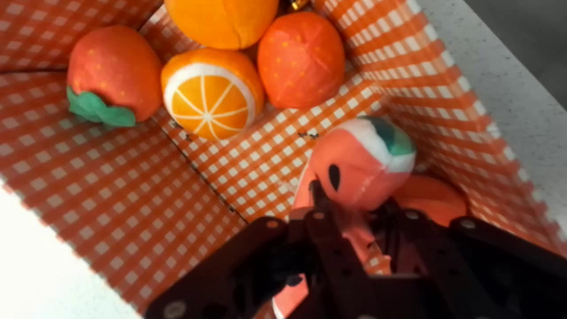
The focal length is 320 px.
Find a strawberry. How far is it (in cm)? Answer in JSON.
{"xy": [112, 73], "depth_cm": 16.2}
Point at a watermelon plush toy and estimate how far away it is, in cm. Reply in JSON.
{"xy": [359, 164], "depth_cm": 14.4}
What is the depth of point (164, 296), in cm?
8.7
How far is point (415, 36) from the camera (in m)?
0.109
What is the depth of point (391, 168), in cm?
14.1
